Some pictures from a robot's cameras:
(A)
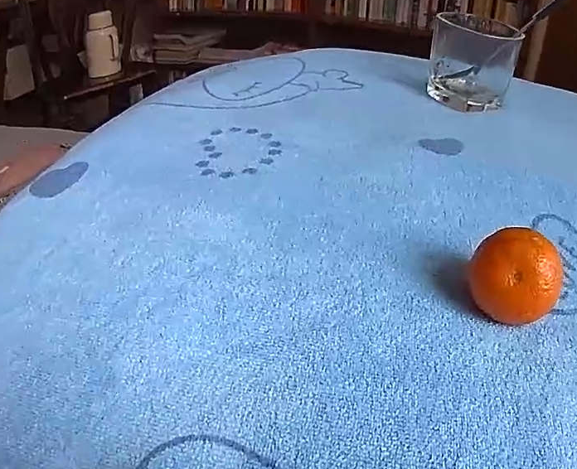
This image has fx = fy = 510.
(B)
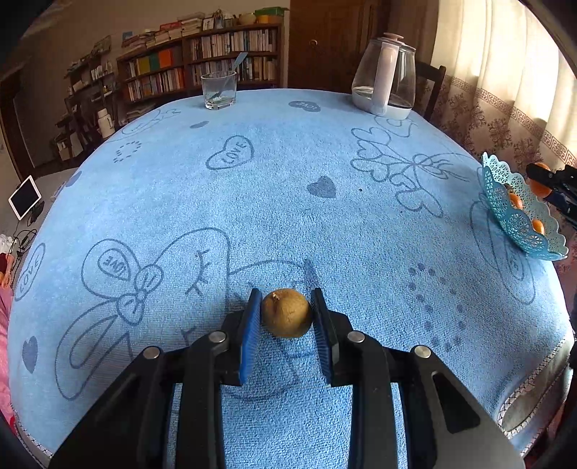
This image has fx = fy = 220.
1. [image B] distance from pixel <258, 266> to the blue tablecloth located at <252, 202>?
3 in.
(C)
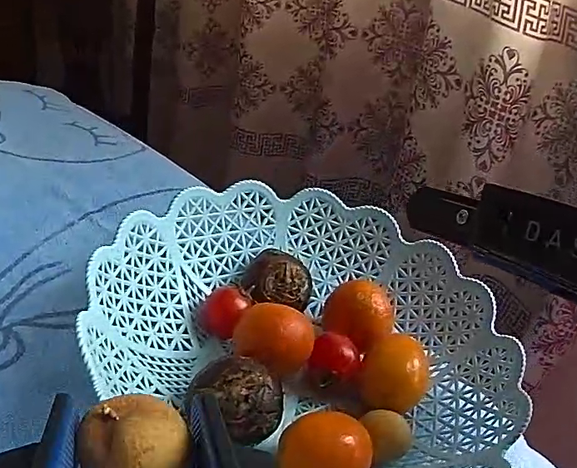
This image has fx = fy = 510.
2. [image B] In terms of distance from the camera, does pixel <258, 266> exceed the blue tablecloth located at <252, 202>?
Nope.
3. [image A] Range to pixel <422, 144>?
13 in.
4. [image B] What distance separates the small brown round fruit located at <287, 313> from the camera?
4 in.
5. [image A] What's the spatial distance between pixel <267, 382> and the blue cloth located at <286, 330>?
1 in.
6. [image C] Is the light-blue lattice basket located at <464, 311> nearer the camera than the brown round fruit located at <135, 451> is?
Nope.
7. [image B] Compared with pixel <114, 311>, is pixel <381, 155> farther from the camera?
Yep.
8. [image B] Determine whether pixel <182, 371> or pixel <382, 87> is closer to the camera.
Pixel <182, 371>.
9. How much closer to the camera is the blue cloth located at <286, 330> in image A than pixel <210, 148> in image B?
3 in.
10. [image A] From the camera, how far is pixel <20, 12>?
68 in.
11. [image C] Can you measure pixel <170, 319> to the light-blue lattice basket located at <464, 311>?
6 in.
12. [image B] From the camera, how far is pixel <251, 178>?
9 in.
